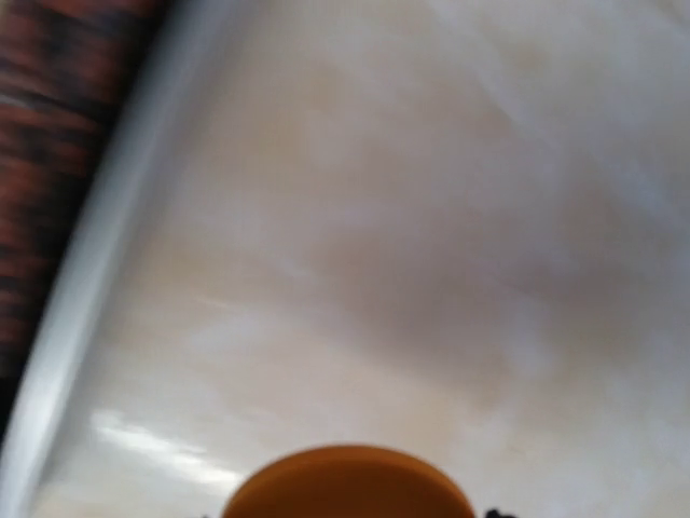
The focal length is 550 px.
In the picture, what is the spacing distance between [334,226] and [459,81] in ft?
0.176

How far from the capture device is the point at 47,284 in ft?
0.405

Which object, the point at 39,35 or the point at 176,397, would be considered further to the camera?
the point at 176,397

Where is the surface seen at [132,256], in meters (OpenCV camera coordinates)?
(-0.060, -0.001, 0.152)

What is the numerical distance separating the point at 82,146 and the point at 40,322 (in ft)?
0.149

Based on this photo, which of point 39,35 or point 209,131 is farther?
point 209,131

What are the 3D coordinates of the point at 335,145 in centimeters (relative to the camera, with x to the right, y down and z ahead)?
(-0.1, -3.1, 14.9)

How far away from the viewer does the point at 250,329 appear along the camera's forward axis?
0.512 ft

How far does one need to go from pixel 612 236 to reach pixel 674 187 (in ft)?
0.086

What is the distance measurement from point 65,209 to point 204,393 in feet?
0.226

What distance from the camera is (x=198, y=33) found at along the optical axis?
114mm

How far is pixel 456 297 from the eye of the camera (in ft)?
0.512

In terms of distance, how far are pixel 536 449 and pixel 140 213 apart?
140mm

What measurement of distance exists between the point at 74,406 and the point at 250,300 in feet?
0.218

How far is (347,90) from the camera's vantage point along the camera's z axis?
14.7cm

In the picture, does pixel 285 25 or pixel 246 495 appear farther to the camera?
pixel 285 25

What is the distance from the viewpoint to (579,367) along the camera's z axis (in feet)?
0.524

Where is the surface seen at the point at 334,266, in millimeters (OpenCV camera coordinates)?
(-1, 2, 154)

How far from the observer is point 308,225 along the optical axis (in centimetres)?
15.2

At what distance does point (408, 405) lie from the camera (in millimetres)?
160

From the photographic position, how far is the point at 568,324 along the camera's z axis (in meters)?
0.158
